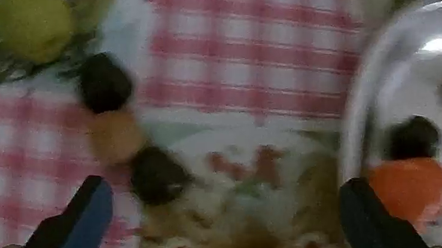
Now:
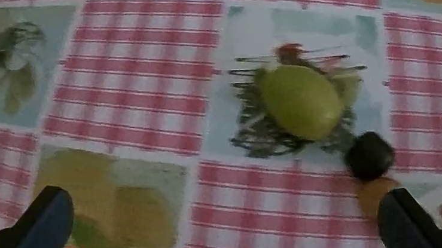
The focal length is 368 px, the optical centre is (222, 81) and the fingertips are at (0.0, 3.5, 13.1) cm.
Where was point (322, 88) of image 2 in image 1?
out of view
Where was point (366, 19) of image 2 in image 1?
out of view
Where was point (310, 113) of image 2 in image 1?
[25, 30]
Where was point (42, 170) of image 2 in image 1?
out of view
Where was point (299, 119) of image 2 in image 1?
[19, 38]
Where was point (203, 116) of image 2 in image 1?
out of view
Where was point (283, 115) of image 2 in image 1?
[9, 34]
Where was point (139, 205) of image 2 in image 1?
out of view
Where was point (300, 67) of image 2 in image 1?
out of view
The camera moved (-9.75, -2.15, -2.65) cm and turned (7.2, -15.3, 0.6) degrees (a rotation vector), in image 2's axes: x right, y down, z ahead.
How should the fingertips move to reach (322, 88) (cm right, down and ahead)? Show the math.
Same point in image 1: out of view, so can't triangulate
Estimated depth ~ 20.6 cm
Right of the camera ~ 5.8 cm
Down from the camera ~ 0.4 cm
From the fingertips = (right, down, depth) - fingertips = (5.8, 0.4, 20.6) - (0.0, 3.5, 13.1) = (5.8, -3.1, 7.5) cm
Between the fingers? no
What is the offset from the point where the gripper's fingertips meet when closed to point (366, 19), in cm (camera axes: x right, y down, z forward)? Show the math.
Same point in image 1: out of view, so can't triangulate
Estimated depth ~ 25.7 cm
Right of the camera ~ 10.8 cm
Down from the camera ~ -4.6 cm
From the fingertips = (right, down, depth) - fingertips = (10.8, -4.6, 25.7) - (0.0, 3.5, 13.1) = (10.8, -8.1, 12.6) cm
Between the fingers? no
